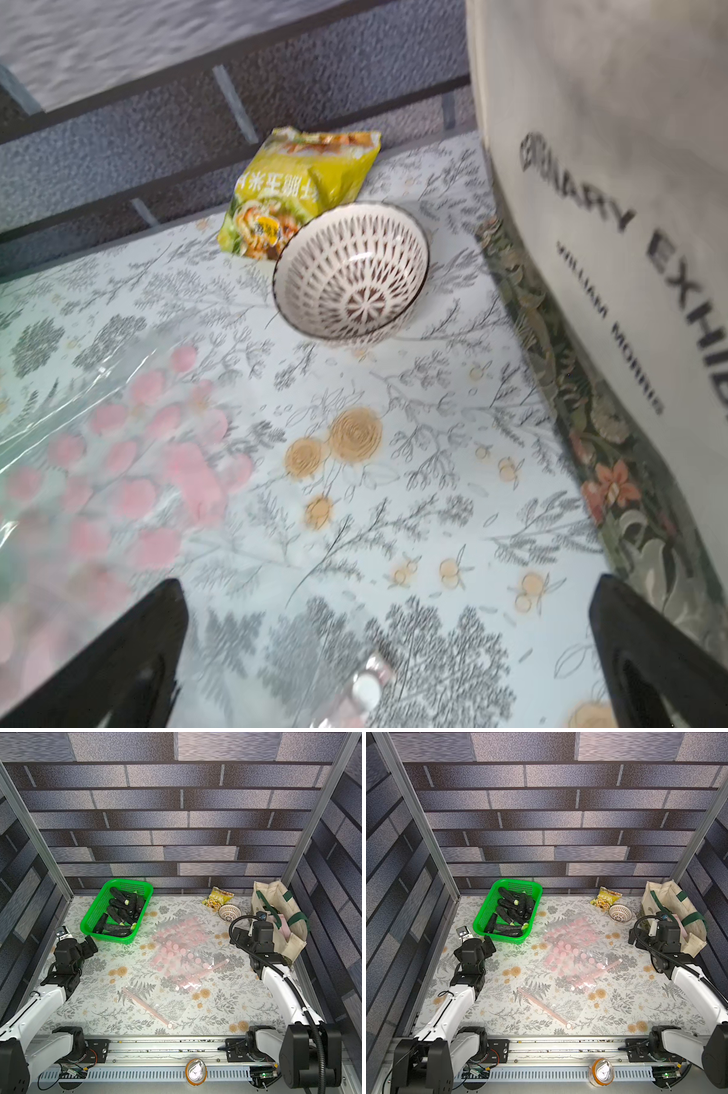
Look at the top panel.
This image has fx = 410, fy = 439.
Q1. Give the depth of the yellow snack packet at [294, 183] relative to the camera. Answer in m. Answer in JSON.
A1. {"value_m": 0.355}

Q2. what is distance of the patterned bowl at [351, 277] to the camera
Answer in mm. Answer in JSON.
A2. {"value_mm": 341}

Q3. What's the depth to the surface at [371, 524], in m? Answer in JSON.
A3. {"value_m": 0.268}

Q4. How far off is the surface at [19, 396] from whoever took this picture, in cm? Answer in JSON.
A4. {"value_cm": 40.1}

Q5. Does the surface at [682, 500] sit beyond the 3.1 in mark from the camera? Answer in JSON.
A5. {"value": true}

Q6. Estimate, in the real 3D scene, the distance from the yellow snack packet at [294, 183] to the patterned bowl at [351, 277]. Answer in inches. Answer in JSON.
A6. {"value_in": 3.7}

